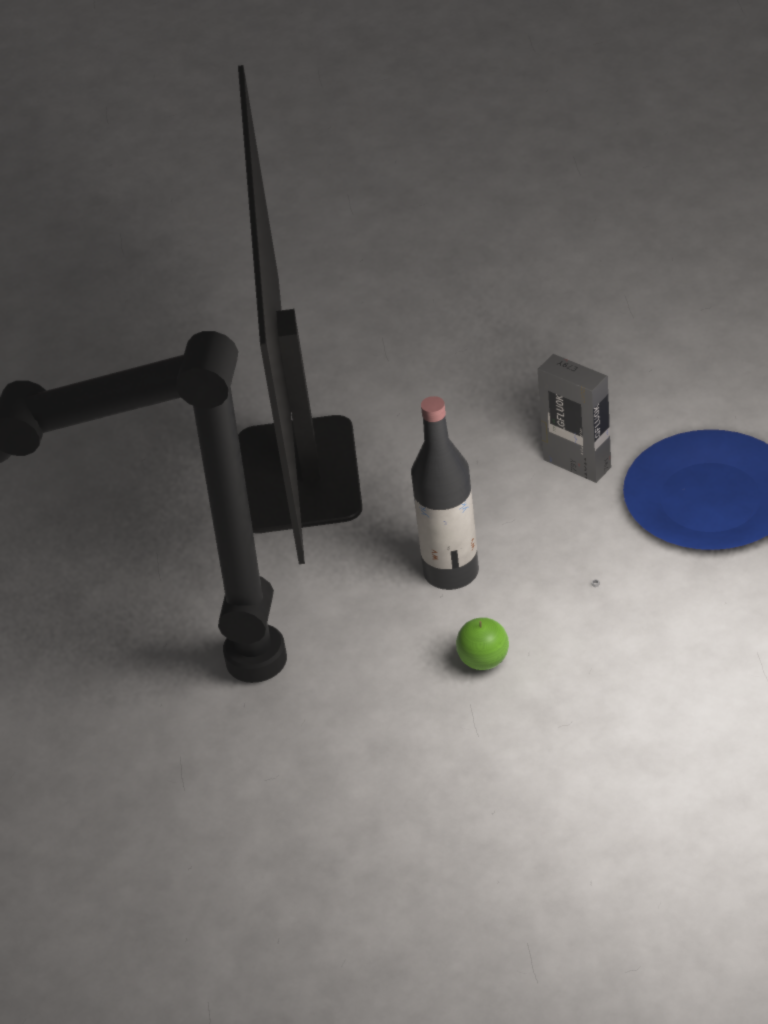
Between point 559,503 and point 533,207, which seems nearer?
point 559,503

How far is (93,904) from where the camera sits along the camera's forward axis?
275.8 centimetres

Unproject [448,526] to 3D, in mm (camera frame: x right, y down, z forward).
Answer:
(84, 19, 2993)

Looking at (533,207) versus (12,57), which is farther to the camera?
(12,57)

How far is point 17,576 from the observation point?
3.176 meters

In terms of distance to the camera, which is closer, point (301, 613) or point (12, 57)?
point (301, 613)

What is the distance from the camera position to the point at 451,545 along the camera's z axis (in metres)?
3.018

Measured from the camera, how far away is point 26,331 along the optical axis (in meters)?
3.565

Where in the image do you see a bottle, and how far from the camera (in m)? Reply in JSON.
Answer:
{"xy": [443, 504], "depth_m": 2.965}

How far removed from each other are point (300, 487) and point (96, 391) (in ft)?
1.993

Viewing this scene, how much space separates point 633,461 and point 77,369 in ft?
2.888

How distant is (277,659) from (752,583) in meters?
0.637

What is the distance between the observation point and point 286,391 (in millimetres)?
3118

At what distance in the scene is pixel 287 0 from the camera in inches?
164.78

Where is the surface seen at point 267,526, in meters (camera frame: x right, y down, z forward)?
(-0.162, 0.020, 3.184)

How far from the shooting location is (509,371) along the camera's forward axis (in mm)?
3384

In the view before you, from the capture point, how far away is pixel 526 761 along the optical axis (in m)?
2.851

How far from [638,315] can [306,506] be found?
0.620m

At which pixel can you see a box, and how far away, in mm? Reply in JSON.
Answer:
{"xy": [574, 417], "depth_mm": 3135}
